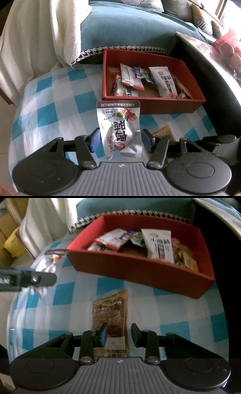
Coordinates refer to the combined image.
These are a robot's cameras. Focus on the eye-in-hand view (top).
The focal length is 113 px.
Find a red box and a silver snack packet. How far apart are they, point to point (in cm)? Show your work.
Red box: at (150, 104), depth ≈ 24.3 cm
Silver snack packet: at (120, 130), depth ≈ 15.5 cm
Difference in the image plane ≈ 7.6 cm
Depth difference = 24.3 - 15.5 = 8.8 cm
Distance = √(difference in the image plane² + depth difference²) = √(7.6² + 8.8²) = 11.6 cm
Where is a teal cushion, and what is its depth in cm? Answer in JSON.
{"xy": [128, 30], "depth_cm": 28.9}
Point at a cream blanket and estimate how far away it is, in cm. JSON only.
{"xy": [37, 38], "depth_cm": 20.1}
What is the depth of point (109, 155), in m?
0.145
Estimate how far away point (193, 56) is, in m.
0.312
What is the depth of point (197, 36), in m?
0.422
